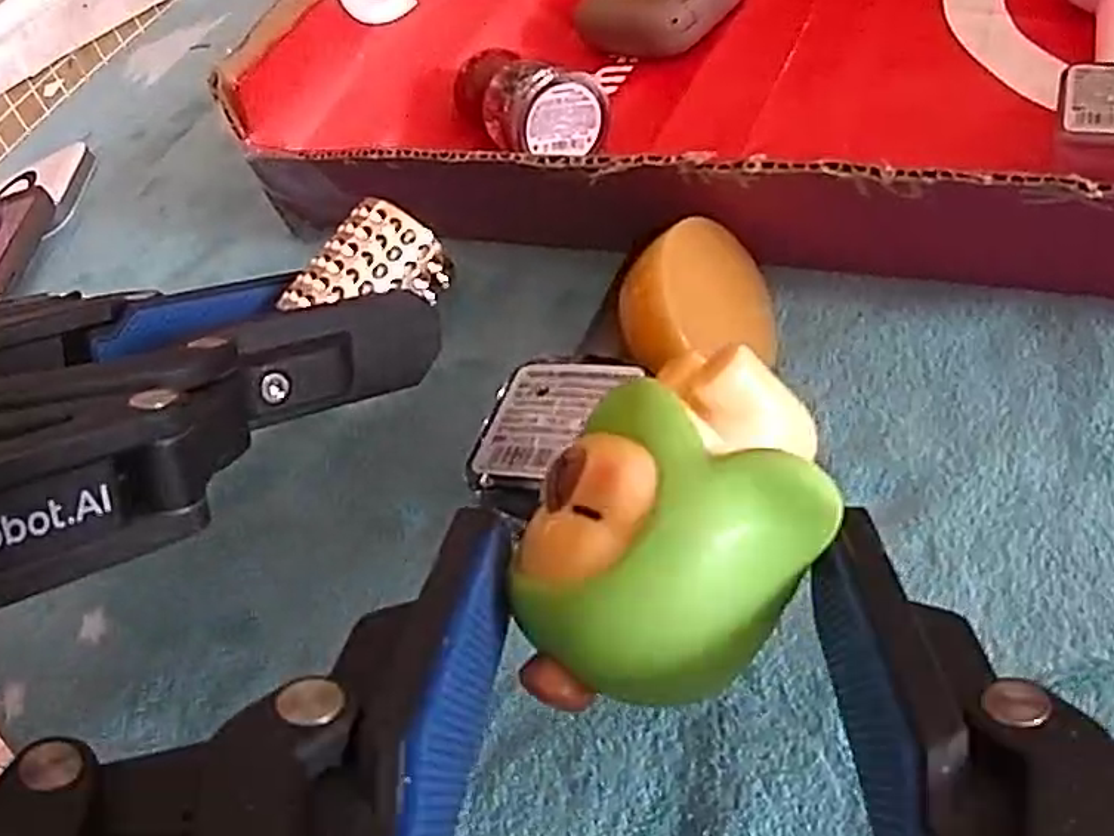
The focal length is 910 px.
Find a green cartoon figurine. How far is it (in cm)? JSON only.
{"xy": [684, 514], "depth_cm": 10.2}
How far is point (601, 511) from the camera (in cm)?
10.5
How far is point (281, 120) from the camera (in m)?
0.261
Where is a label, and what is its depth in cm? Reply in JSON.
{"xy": [545, 407], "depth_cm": 17.5}
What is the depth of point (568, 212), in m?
0.215
